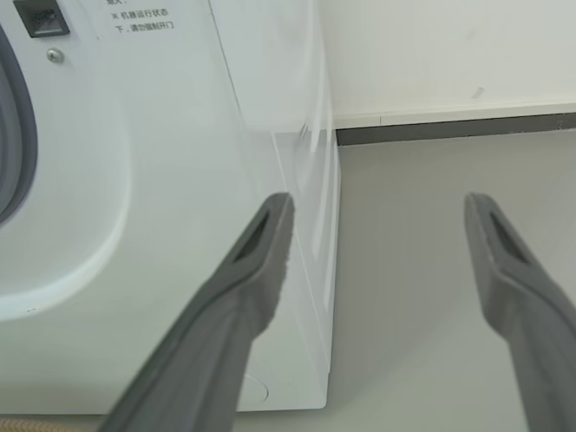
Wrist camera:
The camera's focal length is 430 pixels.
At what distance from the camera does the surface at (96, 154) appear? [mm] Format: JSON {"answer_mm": 323}
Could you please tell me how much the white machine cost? Sorry, the photo can't show that.
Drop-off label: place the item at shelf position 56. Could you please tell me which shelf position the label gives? Shelf position 56.
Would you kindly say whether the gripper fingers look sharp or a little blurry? A little blurry.
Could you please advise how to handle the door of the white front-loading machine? Please make sure the machine has stopped running before opening the door, and never force it.
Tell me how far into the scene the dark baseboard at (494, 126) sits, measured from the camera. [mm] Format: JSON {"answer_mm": 879}
